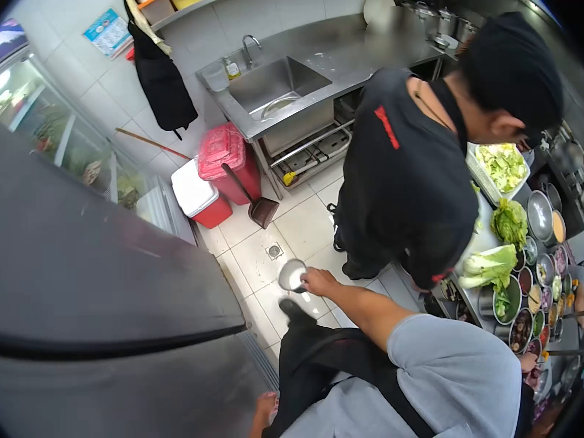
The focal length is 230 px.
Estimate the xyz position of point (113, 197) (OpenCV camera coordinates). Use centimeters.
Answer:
(-91.4, -12.1, 88.7)

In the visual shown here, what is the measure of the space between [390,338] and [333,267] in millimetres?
1232

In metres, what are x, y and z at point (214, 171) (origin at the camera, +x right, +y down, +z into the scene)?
(-0.448, -0.278, 1.232)

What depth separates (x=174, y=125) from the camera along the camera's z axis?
1.156m

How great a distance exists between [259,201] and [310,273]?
1120mm

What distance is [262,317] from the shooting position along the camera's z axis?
1.380 metres

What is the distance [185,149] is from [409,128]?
1.547 metres

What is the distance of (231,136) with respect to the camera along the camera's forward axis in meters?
1.300

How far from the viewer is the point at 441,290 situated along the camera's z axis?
32.12 inches

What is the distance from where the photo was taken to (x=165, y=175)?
1482 millimetres

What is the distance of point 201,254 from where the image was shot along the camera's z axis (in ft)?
4.140

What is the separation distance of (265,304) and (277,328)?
0.190 metres

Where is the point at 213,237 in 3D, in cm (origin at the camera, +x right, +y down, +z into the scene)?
(-62.2, 14.7, 170.7)

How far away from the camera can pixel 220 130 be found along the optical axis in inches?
52.39

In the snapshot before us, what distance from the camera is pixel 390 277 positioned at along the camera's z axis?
1370 millimetres

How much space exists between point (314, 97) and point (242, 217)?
3.455 ft

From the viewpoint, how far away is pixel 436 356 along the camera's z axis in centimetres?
19.1

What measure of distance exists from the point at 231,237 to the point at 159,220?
610 millimetres
